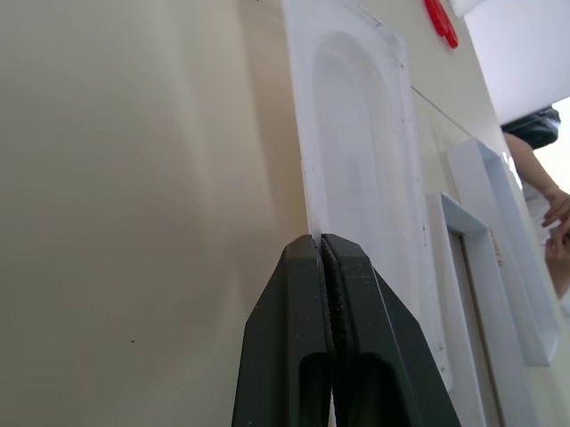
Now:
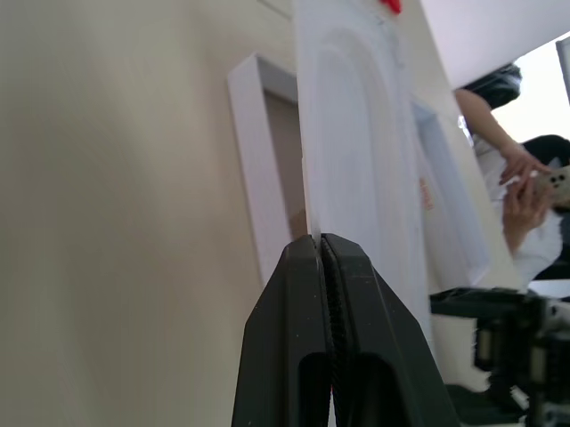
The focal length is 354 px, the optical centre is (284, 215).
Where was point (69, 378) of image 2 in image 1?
out of view
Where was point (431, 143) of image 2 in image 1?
[496, 187]
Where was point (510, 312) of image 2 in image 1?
out of view
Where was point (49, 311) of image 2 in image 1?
out of view
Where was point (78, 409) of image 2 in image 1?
out of view
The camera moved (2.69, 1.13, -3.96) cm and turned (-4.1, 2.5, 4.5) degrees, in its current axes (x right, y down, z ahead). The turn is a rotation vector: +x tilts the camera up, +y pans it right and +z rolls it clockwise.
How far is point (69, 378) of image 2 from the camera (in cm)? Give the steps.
Same point in image 1: out of view, so can't triangulate
Estimated depth: about 9.4 cm
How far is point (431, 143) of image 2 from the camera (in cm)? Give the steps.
Same point in image 1: (496, 187)
Lens distortion: small
With the camera's turn undone = (496, 187) rotated by (4.1, -2.5, -4.5) degrees = (474, 147)
Shift in x = 474 - 431 = 43 px
Pixels from centre = 474 - 284 = 190 px
Depth = (focal length * move right - pixels from centre * move ahead) / shift = (354 * 2.69 - 190 * (-3.96)) / 43 = (952.26 - (-752.4)) / 43 = 1704.66 / 43 = 39.6 cm
